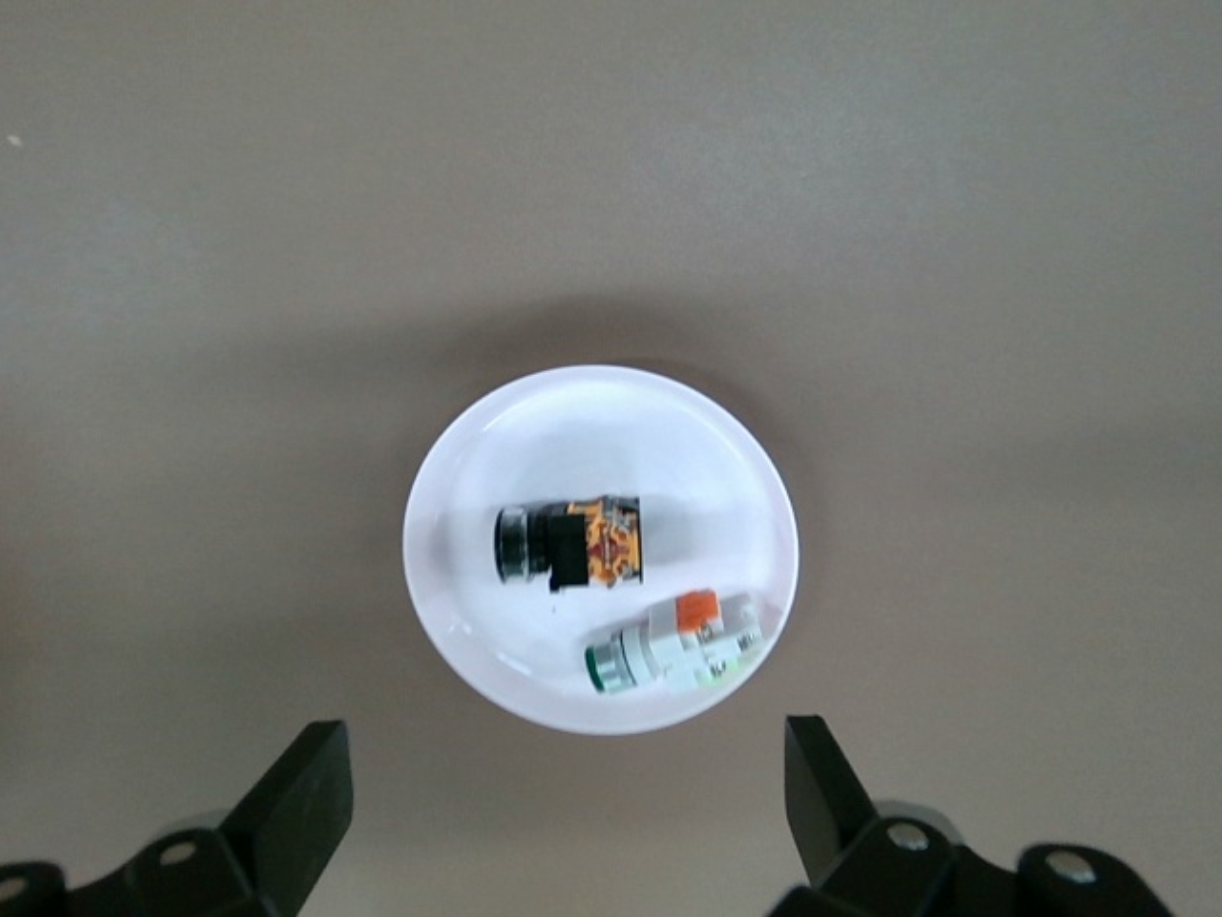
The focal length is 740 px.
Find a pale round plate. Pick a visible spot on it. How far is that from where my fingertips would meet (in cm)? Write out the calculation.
Where the fingertips would meet: at (566, 730), depth ≈ 16.4 cm
Pale round plate: at (579, 430), depth ≈ 34.3 cm
Ahead = object depth - fingertip depth = 34.3 - 16.4 = 17.9 cm
Right of the fingertips ≈ -0.6 cm
Down from the fingertips ≈ -7.4 cm
Straight-line distance = sqrt(ahead^2 + right^2 + down^2) = sqrt(17.9^2 + (-0.6)^2 + (-7.4)^2) = 19.4 cm
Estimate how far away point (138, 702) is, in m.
0.402
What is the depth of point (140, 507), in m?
0.370
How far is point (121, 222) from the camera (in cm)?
33.2
